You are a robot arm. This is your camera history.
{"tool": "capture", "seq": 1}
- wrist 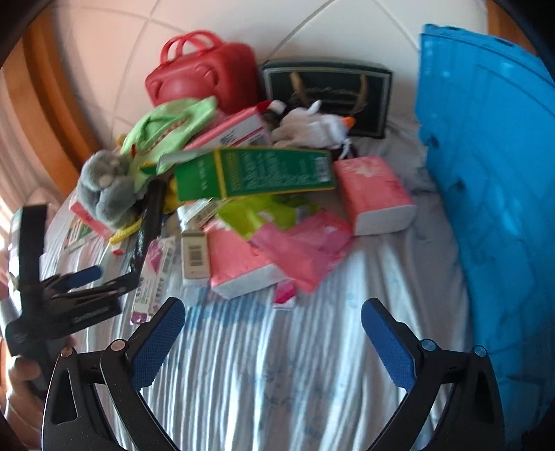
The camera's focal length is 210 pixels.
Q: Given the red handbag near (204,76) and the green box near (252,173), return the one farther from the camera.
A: the red handbag
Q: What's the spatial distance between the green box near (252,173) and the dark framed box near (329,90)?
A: roughly 31.0 cm
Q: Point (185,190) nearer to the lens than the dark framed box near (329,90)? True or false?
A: true
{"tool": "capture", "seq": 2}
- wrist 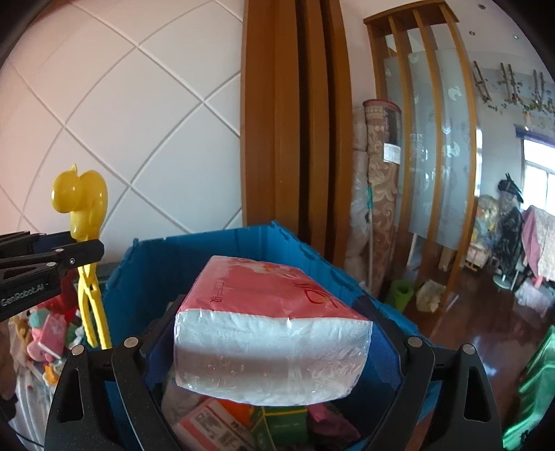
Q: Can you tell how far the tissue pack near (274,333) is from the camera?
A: roughly 8.1 cm
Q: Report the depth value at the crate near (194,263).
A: roughly 55.0 cm
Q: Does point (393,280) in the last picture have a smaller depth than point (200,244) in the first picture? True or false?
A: false
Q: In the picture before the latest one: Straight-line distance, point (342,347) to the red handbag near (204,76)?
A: roughly 48.5 cm
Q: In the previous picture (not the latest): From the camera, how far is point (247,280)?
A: roughly 21.5 cm
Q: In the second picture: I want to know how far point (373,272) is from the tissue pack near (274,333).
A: roughly 113.5 cm
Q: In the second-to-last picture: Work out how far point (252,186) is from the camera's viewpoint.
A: roughly 18.5 cm
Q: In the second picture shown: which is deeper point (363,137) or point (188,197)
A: point (363,137)
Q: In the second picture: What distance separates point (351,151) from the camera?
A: roughly 82.9 cm
